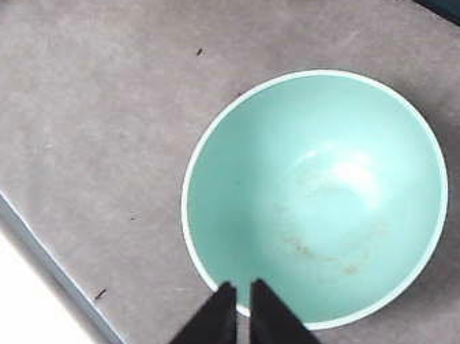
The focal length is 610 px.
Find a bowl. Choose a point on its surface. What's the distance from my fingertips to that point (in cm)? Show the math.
Where the fingertips would meet: pixel (245, 301), depth ≈ 12.3 cm
Bowl: pixel (315, 198), depth ≈ 32.7 cm
Ahead = object depth - fingertip depth = 32.7 - 12.3 = 20.4 cm
Right of the fingertips ≈ 3.9 cm
Down from the fingertips ≈ -0.6 cm
Distance = √(ahead² + right² + down²) = √(20.4² + 3.9² + (-0.6)²) = 20.8 cm
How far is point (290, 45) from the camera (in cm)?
36.8
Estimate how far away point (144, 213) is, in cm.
36.0
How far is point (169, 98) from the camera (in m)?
0.382
